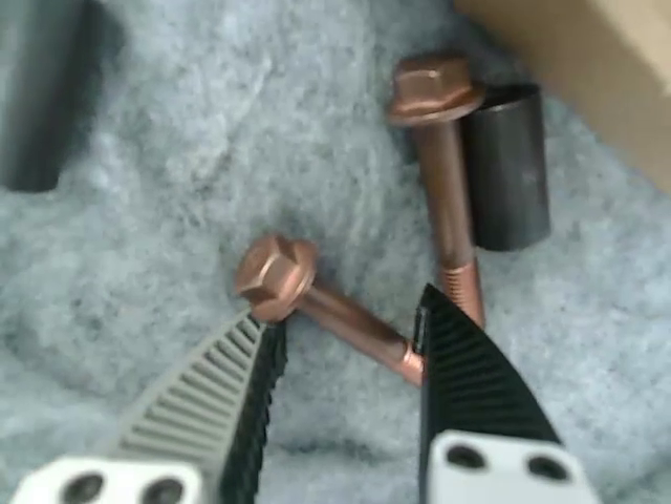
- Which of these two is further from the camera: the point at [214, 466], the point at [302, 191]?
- The point at [302, 191]
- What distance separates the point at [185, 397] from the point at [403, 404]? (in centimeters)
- Approximately 7.3 centimetres
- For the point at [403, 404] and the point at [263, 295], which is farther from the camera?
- The point at [403, 404]
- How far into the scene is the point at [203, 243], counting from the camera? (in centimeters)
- Approximately 11.6 centimetres
